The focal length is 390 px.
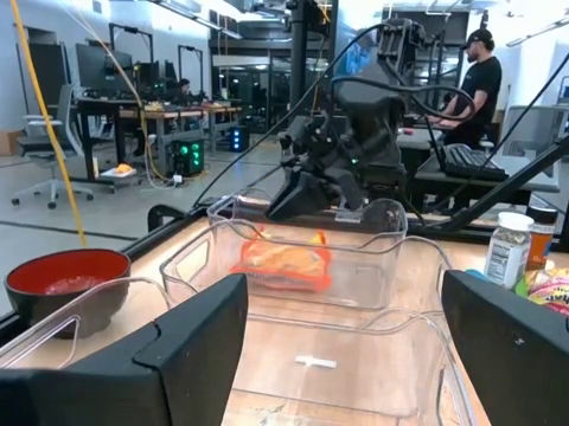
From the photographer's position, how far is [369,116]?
475 millimetres

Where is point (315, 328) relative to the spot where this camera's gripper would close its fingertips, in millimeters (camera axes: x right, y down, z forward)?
(20, 112, 328)

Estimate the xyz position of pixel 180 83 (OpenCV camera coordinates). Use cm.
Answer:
(-137.0, -172.5, 519.0)

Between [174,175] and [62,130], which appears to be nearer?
[62,130]

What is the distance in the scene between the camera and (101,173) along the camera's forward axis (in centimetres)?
443.5

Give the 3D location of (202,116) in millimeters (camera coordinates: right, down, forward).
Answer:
(-1102, -1301, 5254)

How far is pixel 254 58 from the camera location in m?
5.43

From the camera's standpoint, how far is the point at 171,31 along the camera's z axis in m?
5.42

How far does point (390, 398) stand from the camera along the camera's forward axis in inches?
13.08

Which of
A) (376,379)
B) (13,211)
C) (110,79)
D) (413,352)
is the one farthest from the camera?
(110,79)

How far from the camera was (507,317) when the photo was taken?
0.07m

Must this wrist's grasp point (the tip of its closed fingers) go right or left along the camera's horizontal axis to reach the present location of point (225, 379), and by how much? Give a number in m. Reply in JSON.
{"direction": "left", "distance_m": 0.030}

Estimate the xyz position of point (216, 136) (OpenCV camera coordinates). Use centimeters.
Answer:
(-99.0, -112.1, 571.0)

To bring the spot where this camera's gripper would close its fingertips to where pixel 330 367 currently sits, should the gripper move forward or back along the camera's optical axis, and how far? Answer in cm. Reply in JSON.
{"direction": "forward", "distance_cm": 26.4}

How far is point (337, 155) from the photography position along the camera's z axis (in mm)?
499

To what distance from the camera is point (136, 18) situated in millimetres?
5216

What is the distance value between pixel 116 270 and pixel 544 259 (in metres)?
0.63

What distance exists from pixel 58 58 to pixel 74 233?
2.96 metres

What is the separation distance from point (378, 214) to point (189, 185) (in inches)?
171.19

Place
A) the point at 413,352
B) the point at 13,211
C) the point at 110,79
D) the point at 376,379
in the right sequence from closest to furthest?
the point at 376,379
the point at 413,352
the point at 13,211
the point at 110,79

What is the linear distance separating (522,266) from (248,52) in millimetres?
5505

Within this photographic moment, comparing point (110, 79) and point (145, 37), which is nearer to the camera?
point (110, 79)

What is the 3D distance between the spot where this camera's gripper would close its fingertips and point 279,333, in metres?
0.34

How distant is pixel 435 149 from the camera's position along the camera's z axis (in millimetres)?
1091

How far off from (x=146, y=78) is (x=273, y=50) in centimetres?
170.4

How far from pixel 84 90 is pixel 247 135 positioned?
215.8 cm
